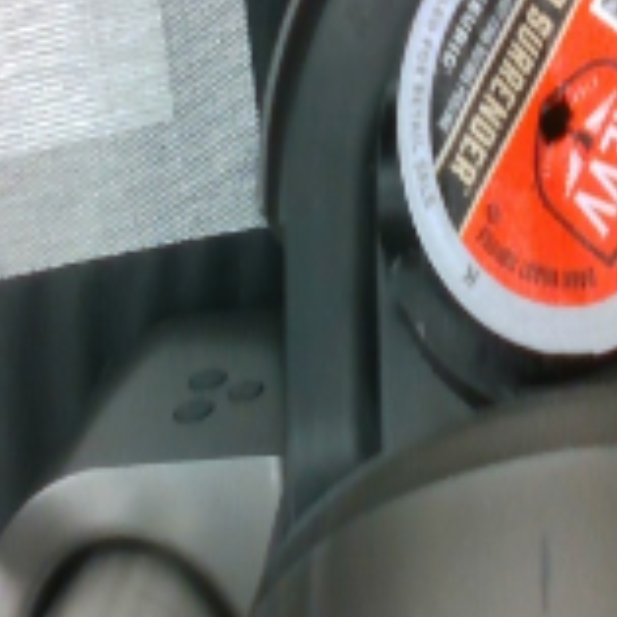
I'm trying to tell which is farther from the camera, the point at column 218, row 351 or the point at column 497, row 261.
The point at column 218, row 351.
From the viewpoint of this shot, is the point at column 241, row 288 under 70 cm away?
Yes.
I'm checking: the point at column 560, row 367 further than 30 cm from the camera?
No.
How far away from the viewer does the point at column 112, row 41 sit?
About 46.0 cm.
The point at column 430, row 249 closer than 9.9 cm to the lens?
No.
Next, the distance between the point at column 430, row 249 and the point at column 560, row 367.
About 2.4 cm.
